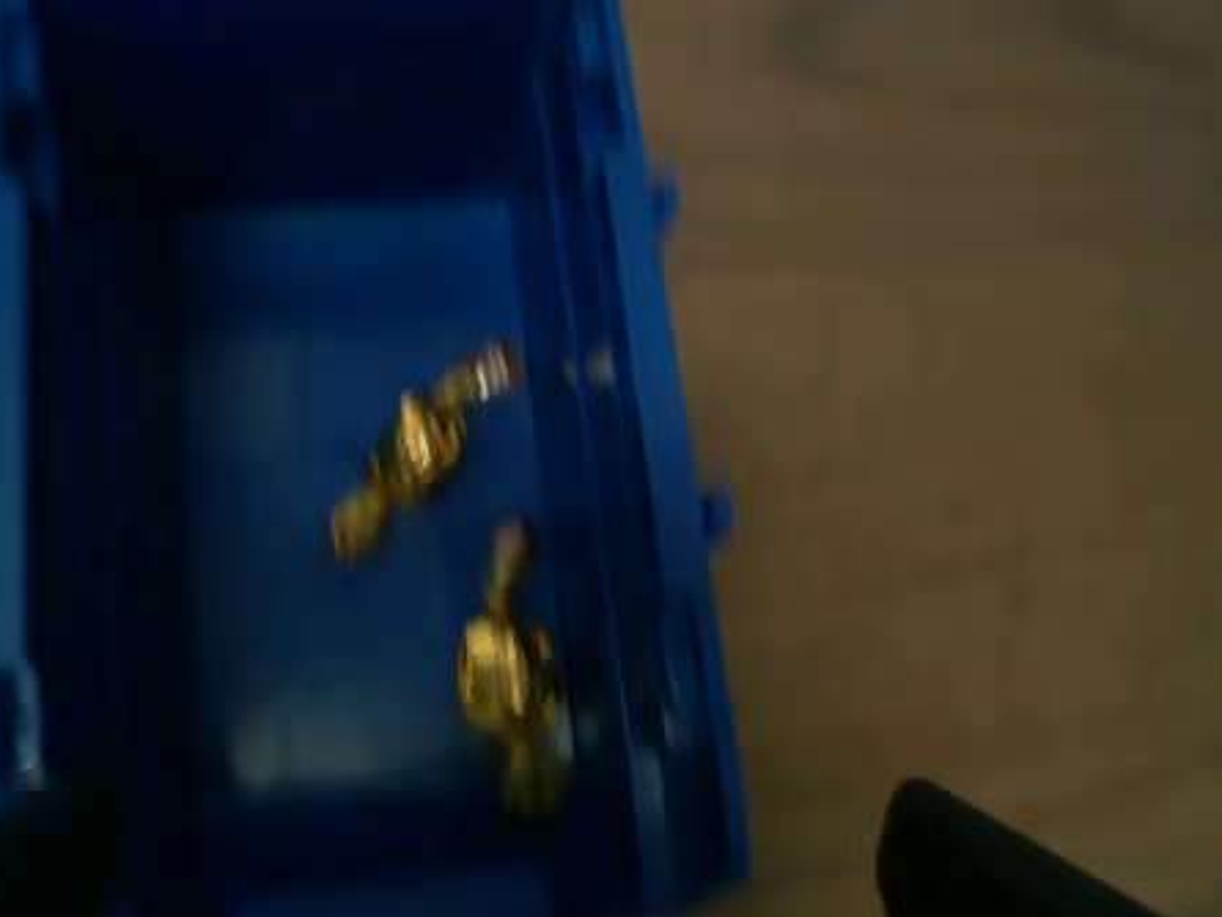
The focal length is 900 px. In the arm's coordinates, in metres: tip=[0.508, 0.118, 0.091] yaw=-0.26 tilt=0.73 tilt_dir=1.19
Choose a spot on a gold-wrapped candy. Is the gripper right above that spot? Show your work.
Gold-wrapped candy: pixel (506, 671)
Going straight down, the gripper lands at: (460, 747)
Gap right in the image ≈ 0.009 m
Gap up in the image ≈ 0.016 m
Image right, in the arm's axes = (cos(yaw), sin(yaw)) = (cos(-0.26), sin(-0.26)) = (0.966, -0.257)
Image up, in the arm's axes = (-sin(yaw), cos(yaw)) = (0.257, 0.966)
Move = gap right × image right + gap up × image up = 0.009 × (0.966, -0.257) + 0.016 × (0.257, 0.966) = (0.013, 0.013) m
Goal = tip + move = (0.508, 0.118) + (0.013, 0.013) = (0.521, 0.131) m
Length of the move = √(0.013² + 0.013²) = 0.018 m
Lined up (within 0.02 m)? 0.018 < 0.02, so yes
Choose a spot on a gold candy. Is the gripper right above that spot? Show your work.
Gold candy: pixel (416, 454)
Going straight down, the gripper lands at: (460, 747)
Gap right in the image ≈ -0.012 m
Gap up in the image ≈ 0.062 m
Image right, in the arm's axes = (cos(yaw), sin(yaw)) = (cos(-0.26), sin(-0.26)) = (0.966, -0.257)
Image up, in the arm's axes = (-sin(yaw), cos(yaw)) = (0.257, 0.966)
Move = gap right × image right + gap up × image up = -0.012 × (0.966, -0.257) + 0.062 × (0.257, 0.966) = (0.004, 0.063) m
Goal = tip + move = (0.508, 0.118) + (0.004, 0.063) = (0.512, 0.181) m
Length of the move = √(0.004² + 0.063²) = 0.063 m
Lined up (within 0.02 m)? 0.063 ≥ 0.02, so no
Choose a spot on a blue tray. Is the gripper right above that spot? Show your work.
Blue tray: pixel (201, 215)
Going straight down, the gripper lands at: (460, 747)
Gap right in the image ≈ -0.065 m
Gap up in the image ≈ 0.119 m
Image right, in the arm's axes = (cos(yaw), sin(yaw)) = (cos(-0.26), sin(-0.26)) = (0.966, -0.257)
Image up, in the arm's axes = (-sin(yaw), cos(yaw)) = (0.257, 0.966)
Move = gap right × image right + gap up × image up = -0.065 × (0.966, -0.257) + 0.119 × (0.257, 0.966) = (-0.032, 0.132) m
Goal = tip + move = (0.508, 0.118) + (-0.032, 0.132) = (0.476, 0.250) m
Length of the move = √((-0.032)² + 0.132²) = 0.136 m
Lined up (within 0.02 m)? 0.136 ≥ 0.02, so no
